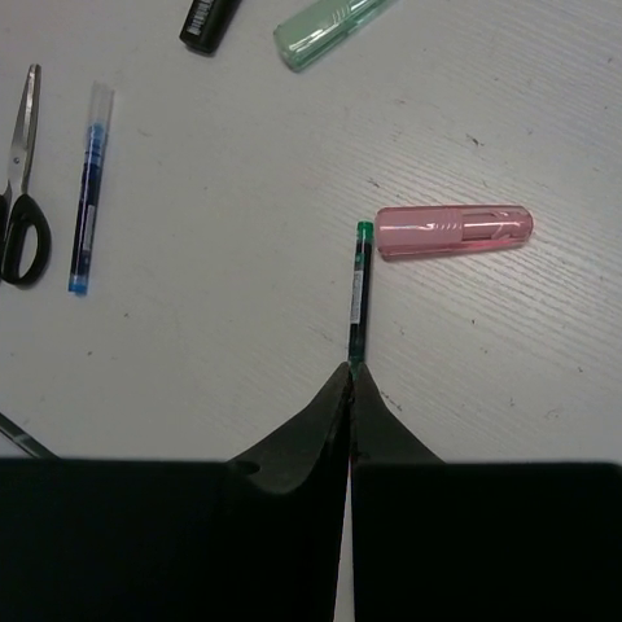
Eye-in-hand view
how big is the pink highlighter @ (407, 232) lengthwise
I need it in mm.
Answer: ~84 mm
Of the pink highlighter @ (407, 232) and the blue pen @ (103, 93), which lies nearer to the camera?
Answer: the pink highlighter
